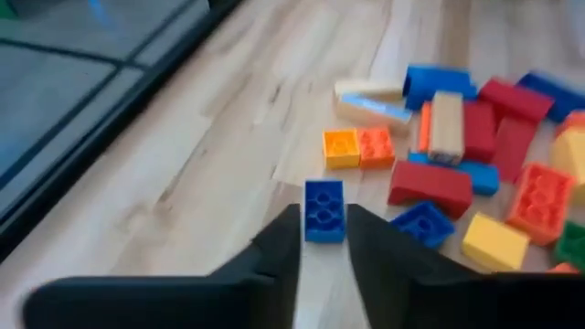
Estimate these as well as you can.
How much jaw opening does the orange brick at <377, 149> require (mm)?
30 mm
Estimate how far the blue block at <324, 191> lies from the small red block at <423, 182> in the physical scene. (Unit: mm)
81 mm
